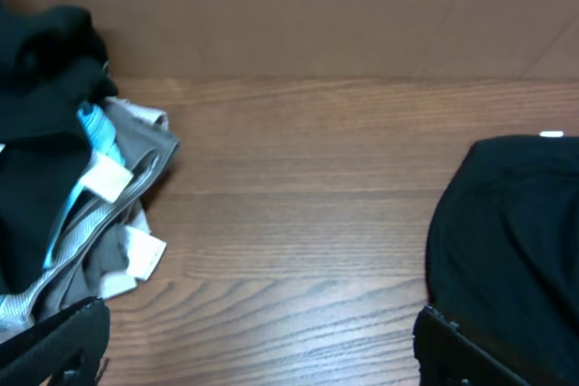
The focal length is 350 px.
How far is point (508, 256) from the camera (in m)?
0.329
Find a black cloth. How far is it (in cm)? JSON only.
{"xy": [12, 73], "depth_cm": 20.6}
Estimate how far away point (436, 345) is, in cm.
8.4
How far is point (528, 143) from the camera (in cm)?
39.0
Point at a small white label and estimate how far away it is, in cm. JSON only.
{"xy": [107, 177], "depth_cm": 25.5}
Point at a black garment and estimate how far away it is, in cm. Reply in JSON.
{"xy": [517, 248], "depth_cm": 33.3}
